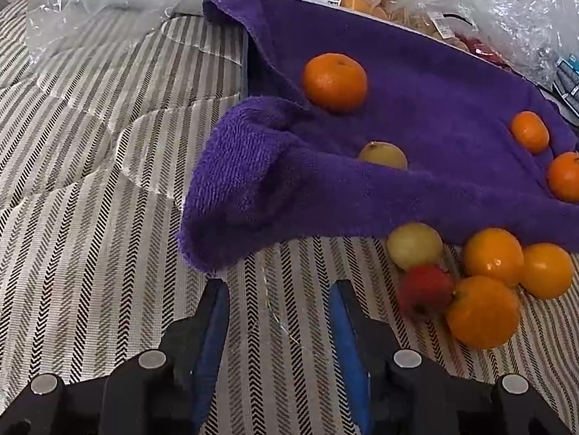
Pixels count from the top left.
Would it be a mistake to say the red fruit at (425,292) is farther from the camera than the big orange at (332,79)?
Yes.
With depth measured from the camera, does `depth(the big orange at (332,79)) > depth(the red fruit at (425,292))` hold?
Yes.
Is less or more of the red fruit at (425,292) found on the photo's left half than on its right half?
Less.
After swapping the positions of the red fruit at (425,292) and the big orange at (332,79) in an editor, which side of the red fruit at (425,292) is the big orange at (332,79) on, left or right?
Right.
